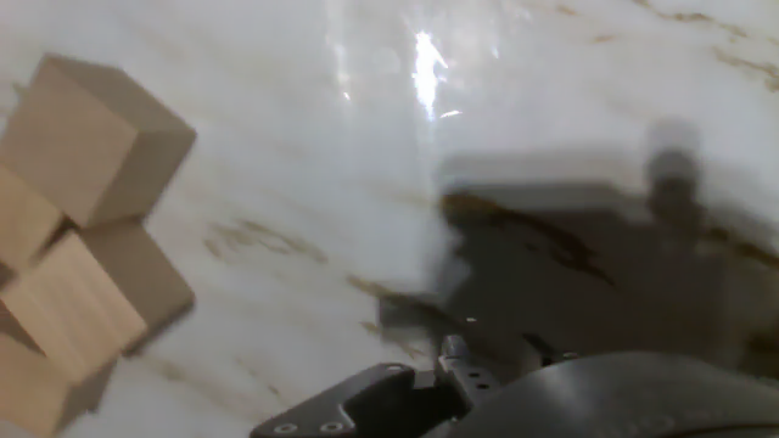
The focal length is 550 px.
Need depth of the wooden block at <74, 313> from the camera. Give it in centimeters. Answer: approx. 29 cm
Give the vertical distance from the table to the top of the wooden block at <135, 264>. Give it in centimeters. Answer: approx. 5 cm
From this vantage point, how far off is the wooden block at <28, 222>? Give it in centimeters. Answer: approx. 29 cm
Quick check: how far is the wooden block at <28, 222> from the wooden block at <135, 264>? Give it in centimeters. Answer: approx. 6 cm
